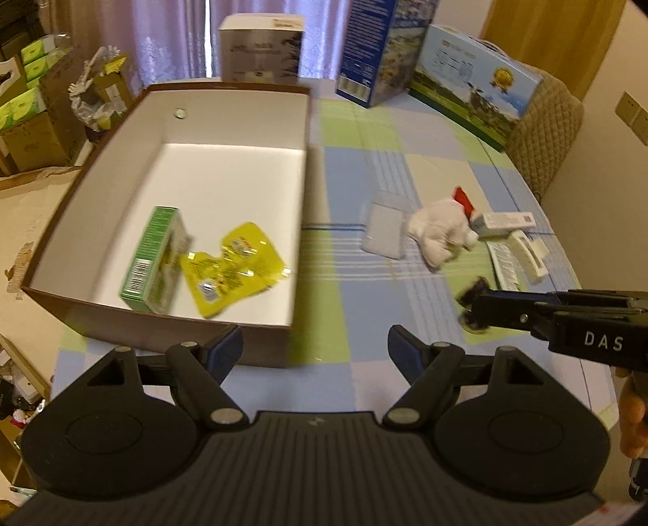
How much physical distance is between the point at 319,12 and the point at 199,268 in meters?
1.379

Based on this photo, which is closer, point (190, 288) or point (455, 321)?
point (190, 288)

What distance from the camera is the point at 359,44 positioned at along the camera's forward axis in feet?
1.543

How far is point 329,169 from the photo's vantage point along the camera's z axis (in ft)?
1.455

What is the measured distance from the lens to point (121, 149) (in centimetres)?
31.3

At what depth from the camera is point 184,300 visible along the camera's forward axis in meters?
0.301

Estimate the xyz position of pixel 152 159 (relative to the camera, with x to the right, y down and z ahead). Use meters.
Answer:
(-0.256, -0.154, 0.407)

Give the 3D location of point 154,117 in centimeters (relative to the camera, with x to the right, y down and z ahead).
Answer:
(-24.7, -21.5, 37.9)

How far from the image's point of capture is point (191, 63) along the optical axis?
119.6cm

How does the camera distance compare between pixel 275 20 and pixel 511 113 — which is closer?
pixel 275 20

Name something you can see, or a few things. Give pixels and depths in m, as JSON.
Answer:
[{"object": "green carton", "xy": [156, 259], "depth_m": 0.265}, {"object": "yellow pouch", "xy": [233, 269], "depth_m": 0.316}, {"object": "brown box", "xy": [227, 86], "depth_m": 0.360}, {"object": "milk gift box", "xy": [478, 89], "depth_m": 0.506}]

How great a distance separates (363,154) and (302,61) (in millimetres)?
1158

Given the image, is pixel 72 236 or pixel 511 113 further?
pixel 511 113

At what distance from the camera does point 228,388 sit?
0.856ft

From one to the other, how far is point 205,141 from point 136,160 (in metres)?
0.121

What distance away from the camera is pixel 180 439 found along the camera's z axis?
0.162 feet

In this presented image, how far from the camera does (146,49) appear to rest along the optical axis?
1.076 meters
